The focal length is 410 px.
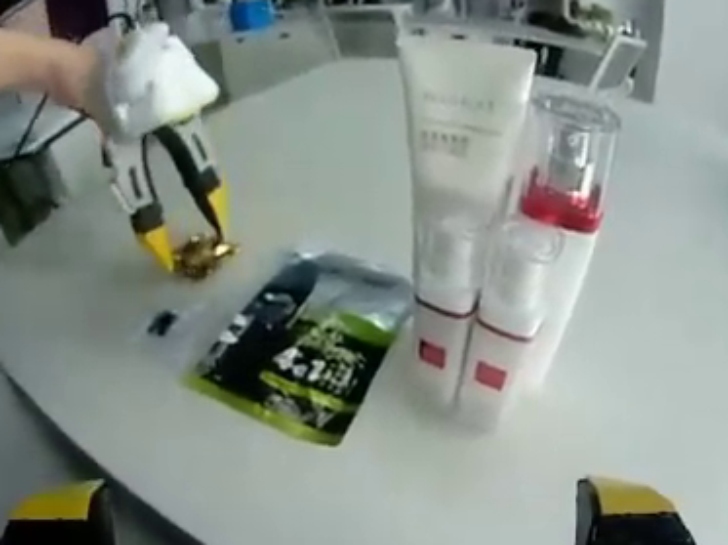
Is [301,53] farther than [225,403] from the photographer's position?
Yes

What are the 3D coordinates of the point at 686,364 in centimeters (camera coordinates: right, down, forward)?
(24.5, 6.2, 23.8)

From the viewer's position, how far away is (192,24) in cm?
279.3

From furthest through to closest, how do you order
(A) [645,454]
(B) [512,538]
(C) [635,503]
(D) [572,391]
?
1. (D) [572,391]
2. (A) [645,454]
3. (B) [512,538]
4. (C) [635,503]

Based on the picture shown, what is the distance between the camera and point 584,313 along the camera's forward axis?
0.936ft

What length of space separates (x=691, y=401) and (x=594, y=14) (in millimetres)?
5492

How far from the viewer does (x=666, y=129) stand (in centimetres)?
68.7

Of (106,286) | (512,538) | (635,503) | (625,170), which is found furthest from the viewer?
(625,170)

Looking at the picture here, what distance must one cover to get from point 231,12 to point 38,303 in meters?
3.105

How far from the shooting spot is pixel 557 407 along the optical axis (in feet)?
0.738

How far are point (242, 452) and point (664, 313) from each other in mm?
336

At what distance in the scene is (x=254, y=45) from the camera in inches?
100.48

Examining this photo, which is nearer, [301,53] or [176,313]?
[176,313]

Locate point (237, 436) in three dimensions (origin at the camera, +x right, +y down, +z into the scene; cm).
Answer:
(-7.4, 9.6, 22.2)

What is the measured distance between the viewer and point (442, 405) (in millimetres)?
218

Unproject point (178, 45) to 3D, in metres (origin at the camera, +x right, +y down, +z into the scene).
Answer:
(-0.125, -0.162, 0.238)

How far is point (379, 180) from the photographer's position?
0.464m

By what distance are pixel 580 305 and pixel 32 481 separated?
42.7cm

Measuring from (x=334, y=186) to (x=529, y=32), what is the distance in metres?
2.602

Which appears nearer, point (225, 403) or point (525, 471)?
point (525, 471)

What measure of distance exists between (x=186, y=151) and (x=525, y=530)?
36.8cm

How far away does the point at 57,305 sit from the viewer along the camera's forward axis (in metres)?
0.330

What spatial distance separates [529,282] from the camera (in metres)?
0.153
